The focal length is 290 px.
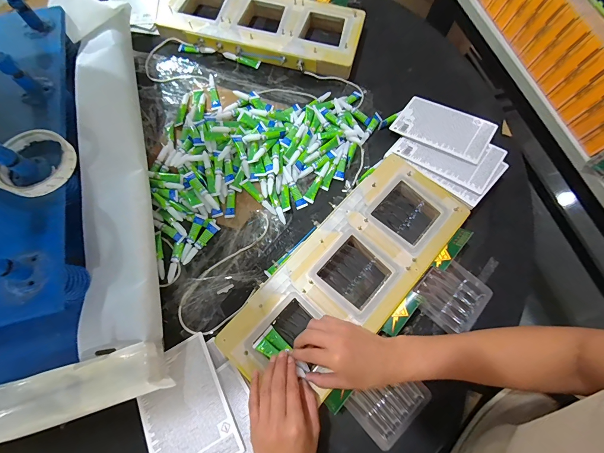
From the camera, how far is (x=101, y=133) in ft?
1.460

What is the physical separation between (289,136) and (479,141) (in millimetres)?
345

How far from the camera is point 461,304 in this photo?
18.44 inches

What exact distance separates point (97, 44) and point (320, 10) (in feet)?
1.457

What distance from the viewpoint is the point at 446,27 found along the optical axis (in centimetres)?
86.9

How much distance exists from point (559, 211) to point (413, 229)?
3.638 ft

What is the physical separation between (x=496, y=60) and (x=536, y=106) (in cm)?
15.9

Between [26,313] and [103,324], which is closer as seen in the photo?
[26,313]

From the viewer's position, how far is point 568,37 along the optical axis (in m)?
0.558

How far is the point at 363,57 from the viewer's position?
2.047 ft

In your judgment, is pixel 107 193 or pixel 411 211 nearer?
pixel 107 193

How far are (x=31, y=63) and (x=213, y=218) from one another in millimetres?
352

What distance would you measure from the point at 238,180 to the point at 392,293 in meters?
0.316

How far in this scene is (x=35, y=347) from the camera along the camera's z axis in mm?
385

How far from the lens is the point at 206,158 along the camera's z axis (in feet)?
1.701

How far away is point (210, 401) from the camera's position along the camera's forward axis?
15.87 inches

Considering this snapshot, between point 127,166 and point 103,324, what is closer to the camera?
point 103,324

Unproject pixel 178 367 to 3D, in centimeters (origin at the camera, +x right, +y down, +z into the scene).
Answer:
(-18.1, 20.6, 42.8)

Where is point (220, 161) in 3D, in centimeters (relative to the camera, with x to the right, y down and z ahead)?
(-14.4, -11.4, 51.7)

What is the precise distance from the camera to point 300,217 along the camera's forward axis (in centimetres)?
51.9

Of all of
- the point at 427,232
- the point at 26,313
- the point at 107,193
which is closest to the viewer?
the point at 26,313

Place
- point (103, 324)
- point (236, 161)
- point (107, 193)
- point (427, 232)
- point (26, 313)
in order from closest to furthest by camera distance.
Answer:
point (26, 313) → point (103, 324) → point (107, 193) → point (427, 232) → point (236, 161)

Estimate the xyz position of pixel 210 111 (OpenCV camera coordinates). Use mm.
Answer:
(-182, -228, 580)
